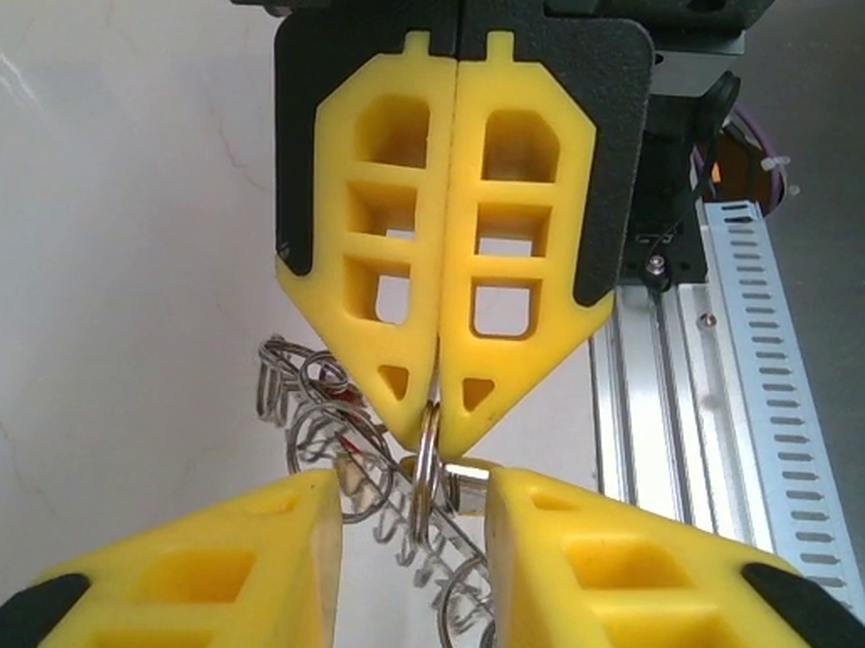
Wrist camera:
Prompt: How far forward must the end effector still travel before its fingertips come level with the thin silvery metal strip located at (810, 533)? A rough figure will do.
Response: 19 centimetres

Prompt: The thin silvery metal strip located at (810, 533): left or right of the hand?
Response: Right

